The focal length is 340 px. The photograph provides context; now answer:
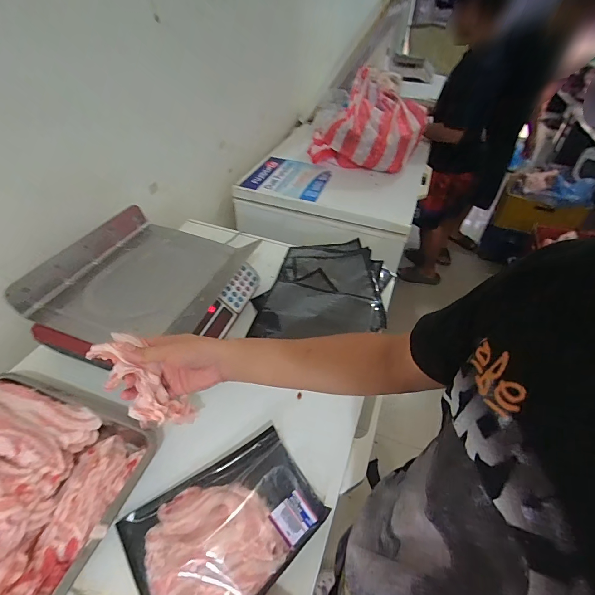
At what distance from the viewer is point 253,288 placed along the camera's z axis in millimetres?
785

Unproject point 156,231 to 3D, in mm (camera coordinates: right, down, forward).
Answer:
(-335, -158, 806)

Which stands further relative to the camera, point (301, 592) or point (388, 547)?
point (301, 592)

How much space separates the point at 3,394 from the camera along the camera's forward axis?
552 millimetres

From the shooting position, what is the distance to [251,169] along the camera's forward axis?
140.2 cm

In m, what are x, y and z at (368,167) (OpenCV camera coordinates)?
(0.265, -0.489, 1.274)

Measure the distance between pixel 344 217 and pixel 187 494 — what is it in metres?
0.893

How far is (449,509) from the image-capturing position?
28.9cm

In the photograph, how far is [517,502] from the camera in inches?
8.95

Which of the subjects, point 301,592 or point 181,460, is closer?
point 301,592

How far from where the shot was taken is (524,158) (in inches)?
88.75

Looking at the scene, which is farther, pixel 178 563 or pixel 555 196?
pixel 555 196

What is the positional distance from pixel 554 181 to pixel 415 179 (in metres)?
1.174

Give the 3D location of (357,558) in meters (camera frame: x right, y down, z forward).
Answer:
(0.069, 0.302, 0.394)

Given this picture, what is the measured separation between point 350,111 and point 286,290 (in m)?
0.724

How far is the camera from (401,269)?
7.340 ft

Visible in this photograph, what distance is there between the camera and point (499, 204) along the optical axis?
7.253ft

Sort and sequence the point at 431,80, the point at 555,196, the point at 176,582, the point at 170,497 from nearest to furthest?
the point at 176,582, the point at 170,497, the point at 555,196, the point at 431,80

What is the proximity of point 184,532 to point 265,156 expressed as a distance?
1.334 meters

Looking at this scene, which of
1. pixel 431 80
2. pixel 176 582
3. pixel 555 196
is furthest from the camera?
pixel 431 80

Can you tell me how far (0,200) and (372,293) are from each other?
817 mm

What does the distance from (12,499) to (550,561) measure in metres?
0.586

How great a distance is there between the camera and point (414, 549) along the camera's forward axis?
33.4 cm
